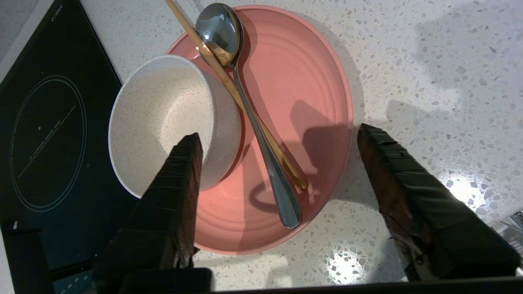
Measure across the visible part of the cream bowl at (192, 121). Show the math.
Actual size: about 11.8 cm
Opposite edges: (108, 131), (239, 116)
Size in the image = sqrt((239 - 108)^2 + (131 - 116)^2) = 132 px
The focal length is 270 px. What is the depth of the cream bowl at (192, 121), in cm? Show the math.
Depth = focal length * actual size / size in the image = 270 * 11.8 / 132 = 24.1 cm
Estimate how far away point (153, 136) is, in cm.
26.3
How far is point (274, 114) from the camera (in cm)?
22.2
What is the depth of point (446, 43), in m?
0.17
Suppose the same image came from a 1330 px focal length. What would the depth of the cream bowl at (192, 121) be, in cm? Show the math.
Depth = focal length * actual size / size in the image = 1330 * 11.8 / 132 = 118.9 cm
